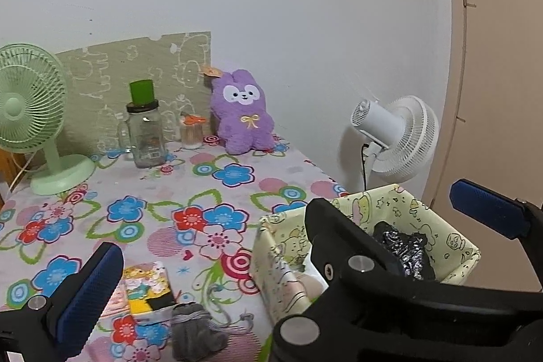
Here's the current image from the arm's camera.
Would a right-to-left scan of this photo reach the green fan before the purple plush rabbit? No
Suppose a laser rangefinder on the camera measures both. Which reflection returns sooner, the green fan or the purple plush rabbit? The green fan
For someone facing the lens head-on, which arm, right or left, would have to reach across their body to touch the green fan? Left
